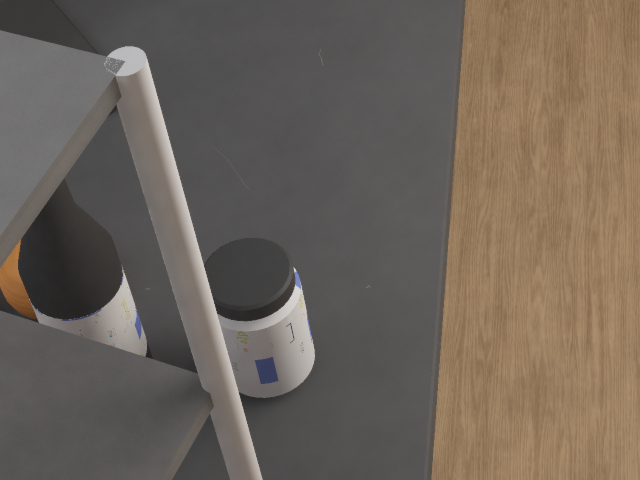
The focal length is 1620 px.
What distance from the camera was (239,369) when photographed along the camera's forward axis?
3.416 feet

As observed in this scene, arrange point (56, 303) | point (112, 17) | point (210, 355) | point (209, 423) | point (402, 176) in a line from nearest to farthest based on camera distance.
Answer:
point (210, 355)
point (56, 303)
point (209, 423)
point (402, 176)
point (112, 17)

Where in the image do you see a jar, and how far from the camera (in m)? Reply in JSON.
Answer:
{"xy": [261, 316], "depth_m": 0.999}

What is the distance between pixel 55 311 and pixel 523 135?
1.357 m

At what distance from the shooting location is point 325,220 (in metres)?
1.160

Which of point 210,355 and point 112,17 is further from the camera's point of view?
point 112,17

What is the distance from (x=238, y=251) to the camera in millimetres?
1021

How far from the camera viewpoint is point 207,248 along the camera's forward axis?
45.53 inches

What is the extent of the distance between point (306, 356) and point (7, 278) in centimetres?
21.3

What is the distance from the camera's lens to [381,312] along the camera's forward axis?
1.101m

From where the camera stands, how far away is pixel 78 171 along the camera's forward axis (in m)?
1.220

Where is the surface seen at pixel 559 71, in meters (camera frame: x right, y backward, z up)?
(0.343, -2.318, 0.241)

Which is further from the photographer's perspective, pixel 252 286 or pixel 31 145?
pixel 252 286

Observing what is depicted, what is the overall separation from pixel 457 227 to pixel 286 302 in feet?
3.829

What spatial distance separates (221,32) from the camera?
4.268ft

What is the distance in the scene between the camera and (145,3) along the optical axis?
133.4 cm

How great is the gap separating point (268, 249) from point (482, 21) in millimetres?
1449

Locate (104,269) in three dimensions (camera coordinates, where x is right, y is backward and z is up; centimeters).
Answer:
(-12.9, -97.0, -1.8)
